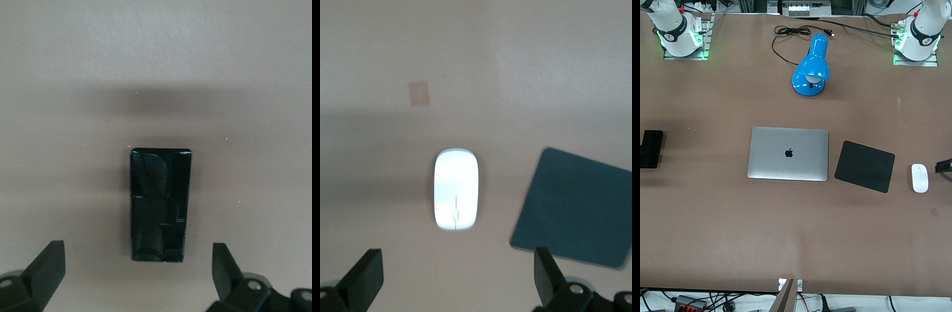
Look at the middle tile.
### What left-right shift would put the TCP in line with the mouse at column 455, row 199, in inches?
0.7in left.

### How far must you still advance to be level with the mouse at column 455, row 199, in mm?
178mm ahead.

